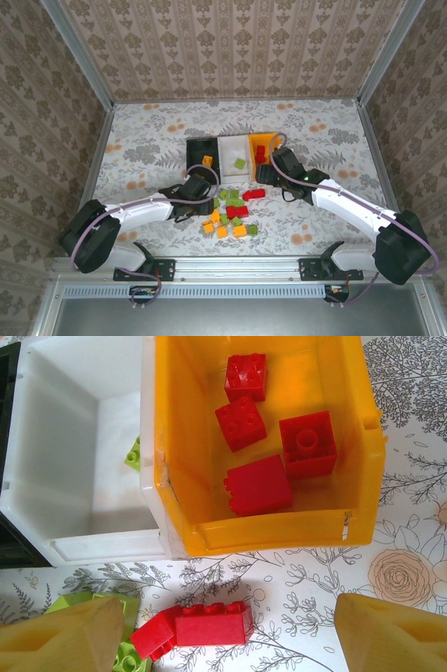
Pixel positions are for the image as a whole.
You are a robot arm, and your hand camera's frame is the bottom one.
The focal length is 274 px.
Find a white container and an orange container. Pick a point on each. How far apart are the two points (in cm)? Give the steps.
White container: at (77, 539), depth ≈ 20.6 cm
Orange container: at (279, 532), depth ≈ 17.2 cm
Difference across the image ≈ 14.7 cm
Depth difference = 20.6 - 17.2 = 3.4 cm
Total distance = √(difference across the image² + depth difference²) = √(14.7² + 3.4²) = 15.1 cm
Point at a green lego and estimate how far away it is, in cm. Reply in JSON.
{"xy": [132, 454], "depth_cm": 23.4}
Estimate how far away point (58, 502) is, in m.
0.224
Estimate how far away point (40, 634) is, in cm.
7.1
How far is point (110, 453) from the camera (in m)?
0.267
